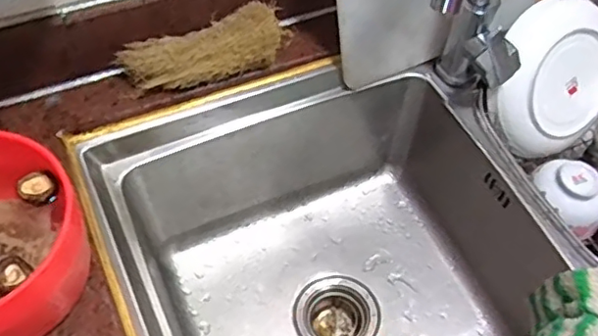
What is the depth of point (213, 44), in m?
0.615
